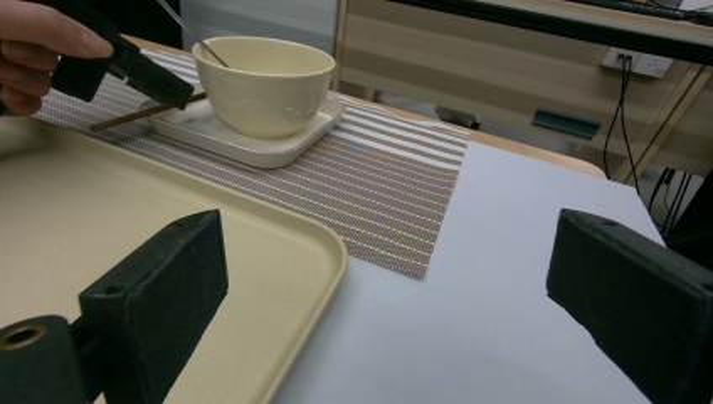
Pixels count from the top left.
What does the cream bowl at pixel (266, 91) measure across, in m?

Roughly 0.099 meters.

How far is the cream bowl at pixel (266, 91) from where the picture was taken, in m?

It's roughly 0.279 meters from the lens.

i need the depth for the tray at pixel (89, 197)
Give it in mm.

Its depth is about 228 millimeters.

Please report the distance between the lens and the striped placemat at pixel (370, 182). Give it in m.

Somewhere near 0.298 meters.

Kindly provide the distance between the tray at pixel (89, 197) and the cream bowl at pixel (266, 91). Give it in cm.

13.8 centimeters or so.

